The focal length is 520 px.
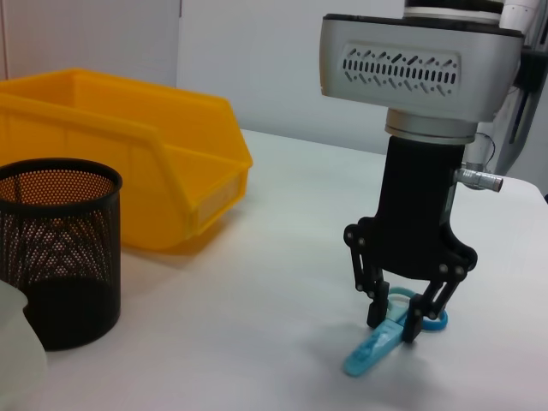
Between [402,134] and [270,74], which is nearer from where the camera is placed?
[402,134]

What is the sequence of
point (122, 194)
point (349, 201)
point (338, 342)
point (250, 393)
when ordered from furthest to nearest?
point (349, 201)
point (122, 194)
point (338, 342)
point (250, 393)

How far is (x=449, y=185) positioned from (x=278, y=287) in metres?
0.183

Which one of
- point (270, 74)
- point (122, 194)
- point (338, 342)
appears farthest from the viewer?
point (270, 74)

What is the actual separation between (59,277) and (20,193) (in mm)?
74

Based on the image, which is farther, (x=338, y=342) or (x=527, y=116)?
(x=527, y=116)

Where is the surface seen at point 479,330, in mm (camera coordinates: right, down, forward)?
(168, 97, 417)

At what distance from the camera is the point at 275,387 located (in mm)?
333

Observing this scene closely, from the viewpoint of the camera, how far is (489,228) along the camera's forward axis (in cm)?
60.8

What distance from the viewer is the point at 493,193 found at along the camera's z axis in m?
0.718

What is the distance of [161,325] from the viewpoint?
1.236 ft

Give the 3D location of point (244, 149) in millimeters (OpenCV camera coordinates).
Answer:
(-24, -59, 530)

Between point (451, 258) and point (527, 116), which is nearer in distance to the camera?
point (451, 258)

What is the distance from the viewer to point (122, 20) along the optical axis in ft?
2.423

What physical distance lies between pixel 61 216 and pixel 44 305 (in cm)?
6.3

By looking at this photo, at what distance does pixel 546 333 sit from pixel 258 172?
0.387m

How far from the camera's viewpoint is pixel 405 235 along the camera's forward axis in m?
0.325

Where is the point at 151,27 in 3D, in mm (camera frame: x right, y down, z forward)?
(-172, -265, 774)

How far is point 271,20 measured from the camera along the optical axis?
2.693ft

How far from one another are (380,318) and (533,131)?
5.857 feet

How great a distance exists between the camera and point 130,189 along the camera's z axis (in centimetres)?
43.8

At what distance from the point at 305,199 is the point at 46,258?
0.356 metres

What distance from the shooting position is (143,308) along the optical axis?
1.287 ft
